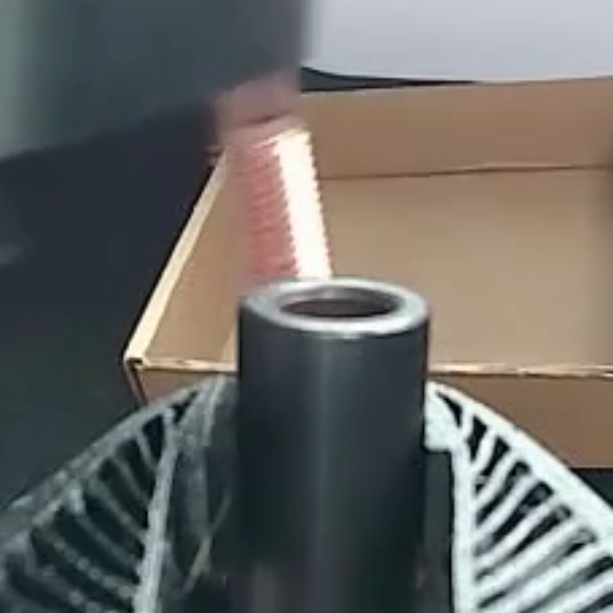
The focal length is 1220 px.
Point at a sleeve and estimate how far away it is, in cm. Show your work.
Pixel: (326, 528)
Edge pixels: (237, 474), (425, 485)
Size in the image = sqrt((425 - 237)^2 + (485 - 474)^2) = 188 px
Actual size ≈ 1.9 cm
Depth = focal length * actual size / size in the image = 1220 * 1.9 / 188 = 12.3 cm
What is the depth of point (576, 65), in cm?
52.7
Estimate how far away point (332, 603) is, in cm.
11.9
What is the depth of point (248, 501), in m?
0.12
